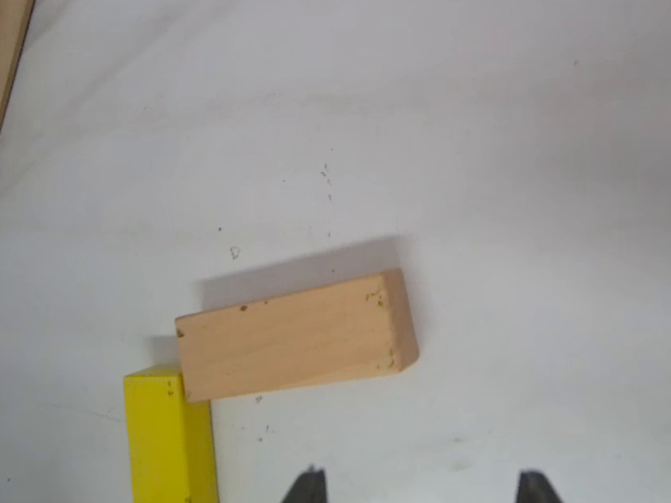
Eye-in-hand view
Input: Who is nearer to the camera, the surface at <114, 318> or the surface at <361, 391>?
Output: The surface at <361, 391>.
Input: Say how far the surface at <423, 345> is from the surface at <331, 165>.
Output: 65 millimetres.
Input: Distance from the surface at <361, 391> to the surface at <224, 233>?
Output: 78 millimetres.
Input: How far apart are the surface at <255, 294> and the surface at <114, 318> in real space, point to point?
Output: 76 millimetres.
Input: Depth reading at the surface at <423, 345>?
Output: 175 millimetres.
